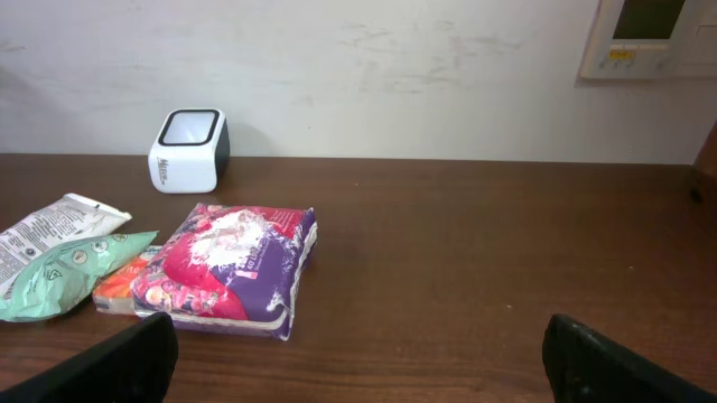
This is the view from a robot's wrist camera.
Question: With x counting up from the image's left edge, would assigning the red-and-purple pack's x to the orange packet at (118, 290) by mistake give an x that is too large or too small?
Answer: Too large.

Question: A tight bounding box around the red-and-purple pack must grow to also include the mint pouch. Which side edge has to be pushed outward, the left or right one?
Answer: Left.

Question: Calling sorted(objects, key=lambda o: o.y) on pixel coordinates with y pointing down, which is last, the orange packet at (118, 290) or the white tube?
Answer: The orange packet.

